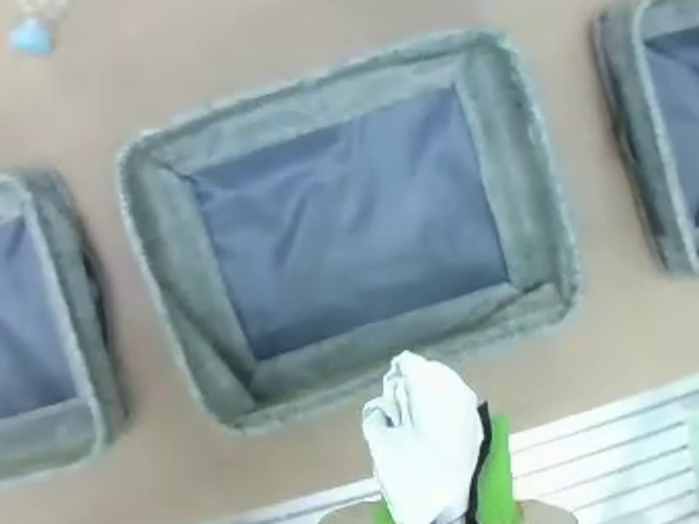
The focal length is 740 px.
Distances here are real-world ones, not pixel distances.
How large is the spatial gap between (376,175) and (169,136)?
0.520ft

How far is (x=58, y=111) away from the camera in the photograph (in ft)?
1.82

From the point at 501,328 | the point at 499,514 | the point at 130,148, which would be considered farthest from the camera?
the point at 501,328

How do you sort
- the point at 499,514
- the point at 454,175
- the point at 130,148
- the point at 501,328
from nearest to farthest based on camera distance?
the point at 499,514
the point at 130,148
the point at 501,328
the point at 454,175

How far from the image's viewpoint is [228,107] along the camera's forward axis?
47.9 centimetres

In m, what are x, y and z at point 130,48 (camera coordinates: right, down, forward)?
(-0.173, -0.167, 0.550)

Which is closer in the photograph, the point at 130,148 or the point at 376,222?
the point at 130,148

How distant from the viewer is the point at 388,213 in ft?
1.85

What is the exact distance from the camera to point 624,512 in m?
0.76

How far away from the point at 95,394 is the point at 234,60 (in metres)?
0.27

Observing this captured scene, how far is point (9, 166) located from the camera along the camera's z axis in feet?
1.84

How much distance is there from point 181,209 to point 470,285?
229 mm

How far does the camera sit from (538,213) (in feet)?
1.80

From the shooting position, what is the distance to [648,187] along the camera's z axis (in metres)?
0.53

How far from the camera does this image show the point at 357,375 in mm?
551

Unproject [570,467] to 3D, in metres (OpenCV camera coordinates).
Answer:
(0.235, 0.222, 0.751)

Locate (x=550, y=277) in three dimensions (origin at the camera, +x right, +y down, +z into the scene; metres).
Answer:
(0.152, 0.012, 0.549)

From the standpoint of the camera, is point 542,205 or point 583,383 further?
point 583,383

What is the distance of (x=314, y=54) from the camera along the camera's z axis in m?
0.55

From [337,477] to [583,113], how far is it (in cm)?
35.8

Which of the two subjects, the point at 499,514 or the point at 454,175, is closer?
the point at 499,514

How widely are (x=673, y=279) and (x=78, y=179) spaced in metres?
0.49

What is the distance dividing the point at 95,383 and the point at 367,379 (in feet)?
0.65
